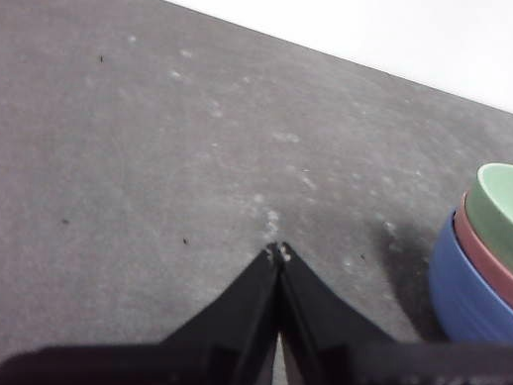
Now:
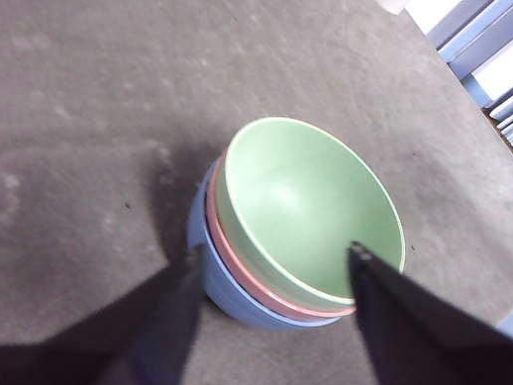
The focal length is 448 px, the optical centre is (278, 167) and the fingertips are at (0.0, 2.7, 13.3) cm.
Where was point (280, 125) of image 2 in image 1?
out of view
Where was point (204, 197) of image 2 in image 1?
[452, 225]
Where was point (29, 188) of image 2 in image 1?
[284, 223]
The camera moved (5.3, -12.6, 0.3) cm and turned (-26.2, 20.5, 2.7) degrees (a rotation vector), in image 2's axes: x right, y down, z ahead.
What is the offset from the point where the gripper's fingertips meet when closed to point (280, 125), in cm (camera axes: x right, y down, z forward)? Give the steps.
Same point in image 1: out of view, so can't triangulate
Depth ≈ 34.8 cm
Right of the camera = (x - centre x) · depth / focal length = (280 - 278) · 34.8 / 448 = 0.2 cm
Down from the camera = (y - centre y) · depth / focal length = (125 - 167) · 34.8 / 448 = -3.3 cm
Offset = (right, down, depth) - fingertips = (0.2, -3.3, 34.8) - (0.0, 2.7, 13.3) = (0.2, -6.0, 21.5) cm
Between the fingers? no
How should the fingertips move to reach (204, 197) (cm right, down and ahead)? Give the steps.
Same point in image 1: (452, 225)
Lens distortion: small
With the camera's turn undone = (452, 225) rotated by (26.2, -20.5, -2.7) degrees = (283, 11)
Disparity in y = 11 - 197 = -186 px
Pixels from centre = 11 - 167 = -156 px
Depth = (focal length · move down - pixels from centre · move ahead) / disparity = (448 · (-12.6) - (-156) · 0.3) / (-186) = (-5644.8 - (-46.8)) / (-186) = -5598 / (-186) = 30.1 cm
Right of the camera = (x - centre x) · depth / focal length = (204 - 278) · 30.1 / 448 = -5.0 cm
Down from the camera = (y - centre y) · depth / focal length = (197 - 167) · 30.1 / 448 = 2.0 cm
Offset = (right, down, depth) - fingertips = (-5.0, 2.0, 30.1) - (0.0, 2.7, 13.3) = (-5.0, -0.7, 16.8) cm
Between the fingers? no
